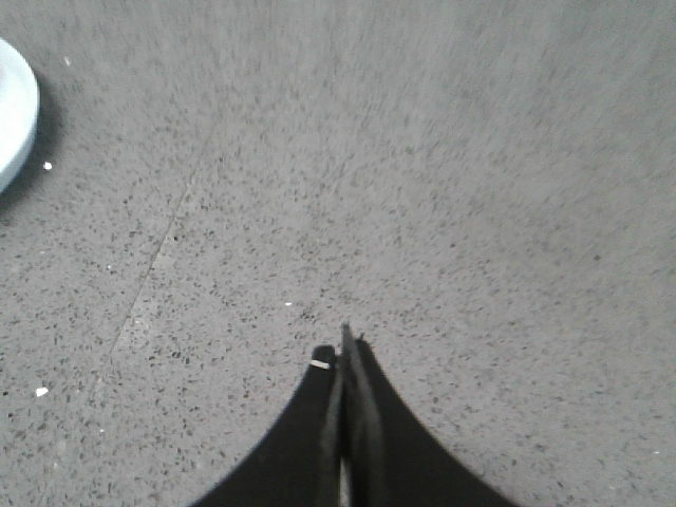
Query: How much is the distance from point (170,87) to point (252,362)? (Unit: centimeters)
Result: 20.3 cm
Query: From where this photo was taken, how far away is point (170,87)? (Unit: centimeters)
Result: 34.7 cm
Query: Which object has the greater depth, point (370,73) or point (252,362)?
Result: Point (370,73)
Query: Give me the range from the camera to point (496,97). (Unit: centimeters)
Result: 37.6 cm
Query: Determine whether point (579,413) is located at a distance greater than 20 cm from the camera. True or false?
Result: True
